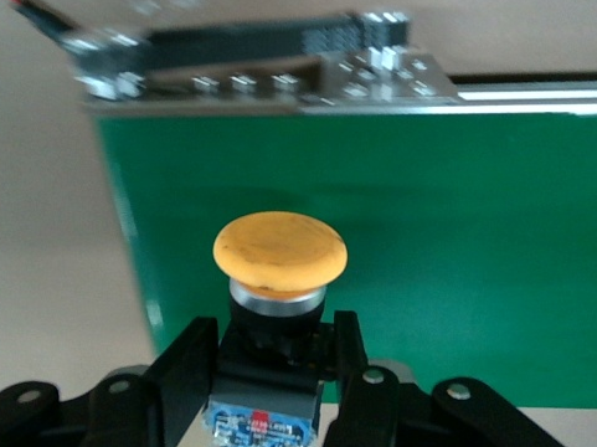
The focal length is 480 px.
**Tell me how wide the yellow-capped button seen at (281, 253) is.**
1.6 in

